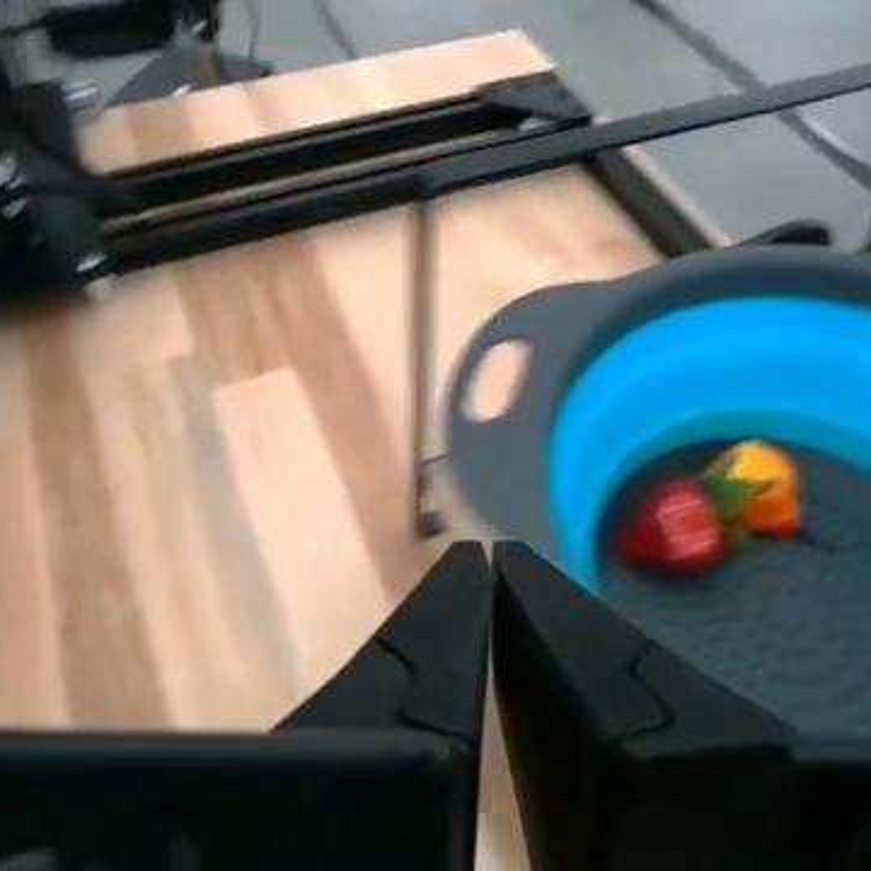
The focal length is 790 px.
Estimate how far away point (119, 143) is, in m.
0.533
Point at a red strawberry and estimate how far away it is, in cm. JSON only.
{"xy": [673, 535], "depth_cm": 26.8}
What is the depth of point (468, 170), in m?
0.212
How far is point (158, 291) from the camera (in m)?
0.448
